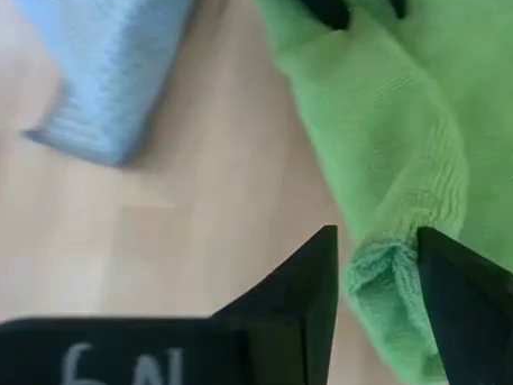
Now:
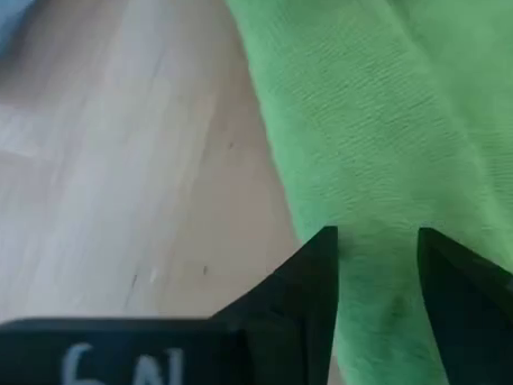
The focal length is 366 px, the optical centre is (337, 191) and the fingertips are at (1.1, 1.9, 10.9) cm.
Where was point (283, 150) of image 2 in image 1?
[332, 167]
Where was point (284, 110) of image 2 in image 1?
[328, 137]
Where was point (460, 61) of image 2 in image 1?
[467, 77]
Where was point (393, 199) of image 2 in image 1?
[404, 203]
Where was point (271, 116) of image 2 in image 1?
[319, 144]
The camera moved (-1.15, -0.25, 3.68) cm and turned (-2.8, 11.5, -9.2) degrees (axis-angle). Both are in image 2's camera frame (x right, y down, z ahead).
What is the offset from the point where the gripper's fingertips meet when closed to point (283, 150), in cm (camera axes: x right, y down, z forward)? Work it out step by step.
Same point in image 1: (332, 167)
Lens distortion: too large to triangulate
Depth by eye ≈ 12.4 cm
Right of the camera = (x − centre x) × depth / focal length = (283 − 337) × 12.4 / 366 = -1.8 cm
Down from the camera = (y − centre y) × depth / focal length = (150 − 191) × 12.4 / 366 = -1.4 cm
From the fingertips = (right, down, depth) − fingertips = (-1.8, -1.4, 12.4) − (1.1, 1.9, 10.9) = (-2.9, -3.3, 1.5) cm
Between the fingers? no
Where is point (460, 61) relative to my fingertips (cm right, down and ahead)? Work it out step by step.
Same point in image 1: (467, 77)
Lens distortion: small
Corrected for the turn = (467, 77) rotated by (2.8, -11.5, 9.2) degrees = (407, 80)
Parallax in x = 407 − 460 = -53 px
Pixels from centre = 407 − 337 = 70 px
Depth = (focal length × move right − pixels from centre × move ahead) / parallax = (366 × (-1.15) − 70 × 3.68) / (-53) = (-420.9 − 257.6) / (-53) = -678.5 / (-53) = 12.8 cm
Right of the camera = (x − centre x) × depth / focal length = (460 − 337) × 12.8 / 366 = 4.3 cm
Down from the camera = (y − centre y) × depth / focal length = (61 − 191) × 12.8 / 366 = -4.5 cm
From the fingertips = (right, down, depth) − fingertips = (4.3, -4.5, 12.8) − (1.1, 1.9, 10.9) = (3.2, -6.4, 1.9) cm
Between the fingers? no
